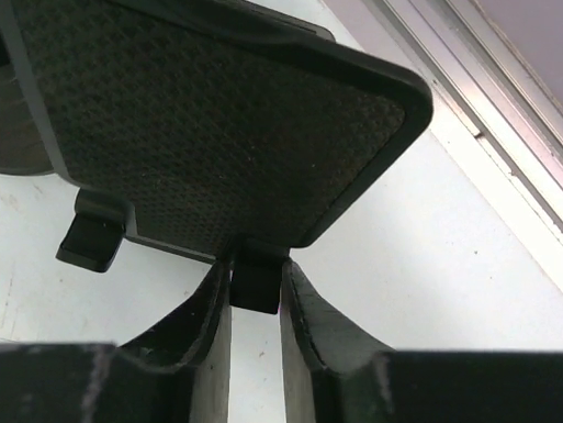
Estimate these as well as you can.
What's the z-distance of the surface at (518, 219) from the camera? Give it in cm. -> Approximately 22.3 cm.
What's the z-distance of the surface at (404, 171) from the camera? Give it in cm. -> Approximately 21.1 cm.
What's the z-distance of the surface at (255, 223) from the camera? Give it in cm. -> Approximately 12.3 cm.
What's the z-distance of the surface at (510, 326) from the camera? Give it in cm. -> Approximately 21.5 cm.
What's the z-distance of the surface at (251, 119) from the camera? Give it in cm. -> Approximately 8.3 cm.
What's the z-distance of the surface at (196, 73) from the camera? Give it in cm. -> Approximately 7.5 cm.
